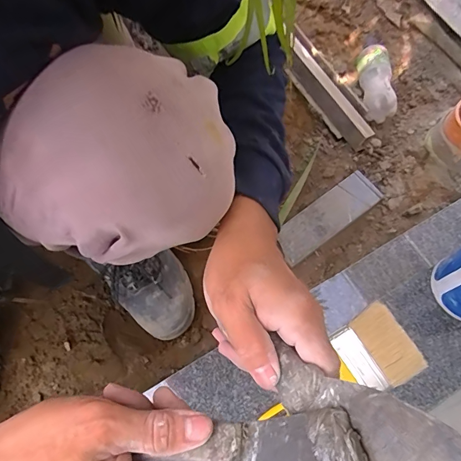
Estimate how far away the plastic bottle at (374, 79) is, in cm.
73.2
